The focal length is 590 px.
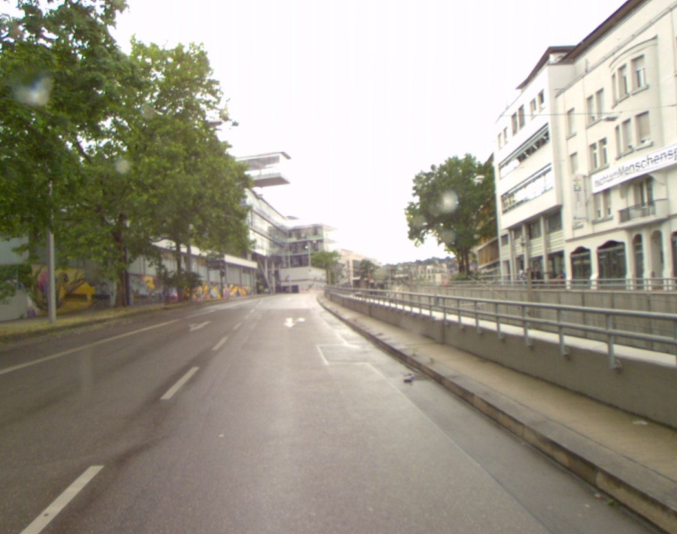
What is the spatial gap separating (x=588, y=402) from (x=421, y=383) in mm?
3071

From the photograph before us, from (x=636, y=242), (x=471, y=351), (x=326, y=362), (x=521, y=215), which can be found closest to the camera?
(x=471, y=351)

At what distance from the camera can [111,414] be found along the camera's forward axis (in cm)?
758

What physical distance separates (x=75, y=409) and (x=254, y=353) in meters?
6.08

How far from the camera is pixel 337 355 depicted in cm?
1305

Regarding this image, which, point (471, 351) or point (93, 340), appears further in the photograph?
point (93, 340)

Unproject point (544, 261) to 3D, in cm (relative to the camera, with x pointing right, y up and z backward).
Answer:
(1912, 42, -5866)

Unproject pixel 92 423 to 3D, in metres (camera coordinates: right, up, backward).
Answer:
(-3.17, -2.01, -7.14)

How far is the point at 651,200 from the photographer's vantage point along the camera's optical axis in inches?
1522

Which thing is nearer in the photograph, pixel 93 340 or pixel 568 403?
pixel 568 403

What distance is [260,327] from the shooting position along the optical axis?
2083 centimetres

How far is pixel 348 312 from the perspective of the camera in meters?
26.2

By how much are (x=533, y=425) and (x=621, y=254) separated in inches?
1542

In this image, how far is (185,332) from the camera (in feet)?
67.2

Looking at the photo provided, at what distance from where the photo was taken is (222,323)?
2366 cm

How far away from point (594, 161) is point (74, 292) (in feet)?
122

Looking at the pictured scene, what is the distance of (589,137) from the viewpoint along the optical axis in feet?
147

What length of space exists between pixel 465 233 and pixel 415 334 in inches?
2551

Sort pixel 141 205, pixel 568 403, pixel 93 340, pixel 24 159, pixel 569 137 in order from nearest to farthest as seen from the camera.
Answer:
pixel 568 403, pixel 24 159, pixel 93 340, pixel 141 205, pixel 569 137

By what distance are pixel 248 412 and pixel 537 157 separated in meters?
50.0

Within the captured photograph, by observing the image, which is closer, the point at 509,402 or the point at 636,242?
the point at 509,402

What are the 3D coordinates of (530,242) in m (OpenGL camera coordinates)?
(17.84, 2.17, -58.58)

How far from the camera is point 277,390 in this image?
906 cm
